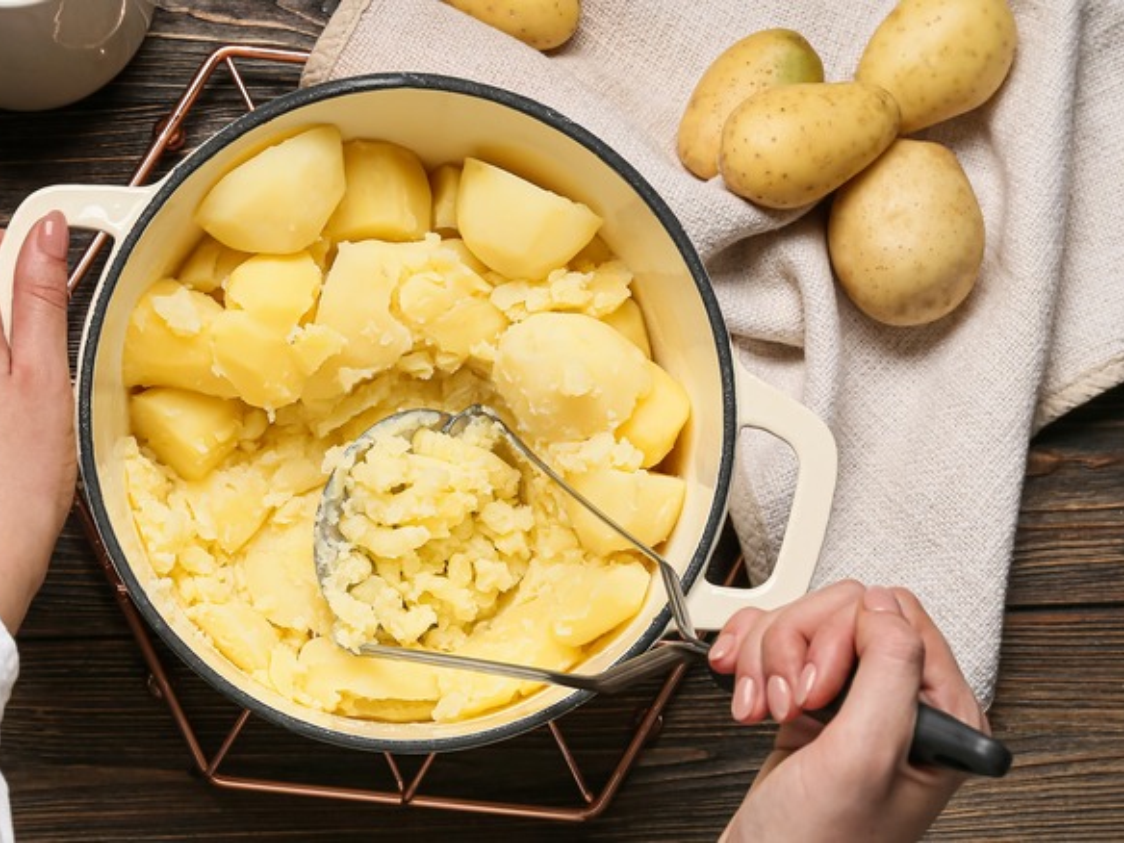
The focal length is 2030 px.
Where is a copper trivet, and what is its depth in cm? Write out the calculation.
Position in the image: (395, 772)
Endpoints: (135, 178), (453, 807)
Size in pixels = sqrt((453 - 135)^2 + (807 - 178)^2) = 705 px
Real size ≈ 30.4 cm
Depth = focal length * real size / size in pixels = 2030 * 30.4 / 705 = 87.5 cm
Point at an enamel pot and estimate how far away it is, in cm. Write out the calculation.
Position in the image: (437, 143)
Endpoints: (4, 241), (830, 478)
Size in pixels = sqrt((830 - 4)^2 + (478 - 241)^2) = 859 px
Real size ≈ 32.2 cm
Depth = focal length * real size / size in pixels = 2030 * 32.2 / 859 = 76.1 cm
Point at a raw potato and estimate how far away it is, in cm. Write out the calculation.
Position in the image: (907, 235)
Endpoints: (895, 324), (920, 141)
Size in pixels = sqrt((920 - 895)^2 + (324 - 141)^2) = 185 px
Real size ≈ 7.5 cm
Depth = focal length * real size / size in pixels = 2030 * 7.5 / 185 = 82.3 cm
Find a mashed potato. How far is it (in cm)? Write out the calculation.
Position in the image: (418, 497)
Endpoints: (129, 324), (643, 561)
Size in pixels = sqrt((643 - 129)^2 + (561 - 324)^2) = 566 px
Real size ≈ 22.3 cm
Depth = focal length * real size / size in pixels = 2030 * 22.3 / 566 = 80.0 cm
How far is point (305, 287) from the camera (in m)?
0.789
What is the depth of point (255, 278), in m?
0.785
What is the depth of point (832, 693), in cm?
67.8
